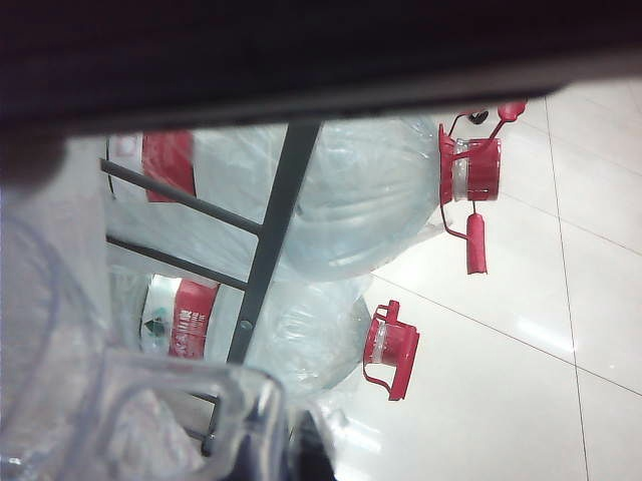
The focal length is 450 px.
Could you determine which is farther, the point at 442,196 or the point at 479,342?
the point at 479,342

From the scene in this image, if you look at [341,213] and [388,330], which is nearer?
[341,213]

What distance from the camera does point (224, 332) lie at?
626mm

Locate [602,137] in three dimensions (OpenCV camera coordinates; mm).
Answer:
(1222, -467, 2051)

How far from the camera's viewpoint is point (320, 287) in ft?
2.094

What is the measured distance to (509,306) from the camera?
46.78 inches

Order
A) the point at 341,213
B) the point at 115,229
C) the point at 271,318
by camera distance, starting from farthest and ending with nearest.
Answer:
the point at 271,318
the point at 115,229
the point at 341,213

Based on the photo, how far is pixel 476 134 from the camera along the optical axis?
1717mm

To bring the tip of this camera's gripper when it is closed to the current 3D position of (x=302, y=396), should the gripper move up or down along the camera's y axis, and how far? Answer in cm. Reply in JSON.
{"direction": "down", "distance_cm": 18.1}

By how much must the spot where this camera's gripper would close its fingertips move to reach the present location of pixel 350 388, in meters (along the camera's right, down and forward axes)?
(0.043, 0.194, 0.626)

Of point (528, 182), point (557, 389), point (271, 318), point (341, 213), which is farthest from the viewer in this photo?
point (528, 182)

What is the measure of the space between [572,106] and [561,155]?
20.70 inches

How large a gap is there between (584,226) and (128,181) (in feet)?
4.946

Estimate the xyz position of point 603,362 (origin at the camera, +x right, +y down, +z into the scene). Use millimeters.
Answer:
(688, 303, 1150)

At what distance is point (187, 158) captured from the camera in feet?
1.433

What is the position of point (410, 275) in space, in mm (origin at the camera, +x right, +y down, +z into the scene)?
(208, 86, 1167)

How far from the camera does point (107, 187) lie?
46.3 cm

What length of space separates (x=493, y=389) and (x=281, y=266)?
74.9 cm

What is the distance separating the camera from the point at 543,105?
2.094m

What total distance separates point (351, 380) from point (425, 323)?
0.404m

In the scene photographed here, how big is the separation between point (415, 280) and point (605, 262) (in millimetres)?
700

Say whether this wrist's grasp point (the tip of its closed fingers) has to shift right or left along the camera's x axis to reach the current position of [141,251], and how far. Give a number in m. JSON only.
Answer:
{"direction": "left", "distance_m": 0.199}

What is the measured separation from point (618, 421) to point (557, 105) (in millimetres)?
1570

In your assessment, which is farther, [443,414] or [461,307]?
[461,307]

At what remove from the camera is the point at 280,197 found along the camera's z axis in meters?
0.342

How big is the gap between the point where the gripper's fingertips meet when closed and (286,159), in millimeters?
241

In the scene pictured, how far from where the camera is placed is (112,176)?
45.0cm
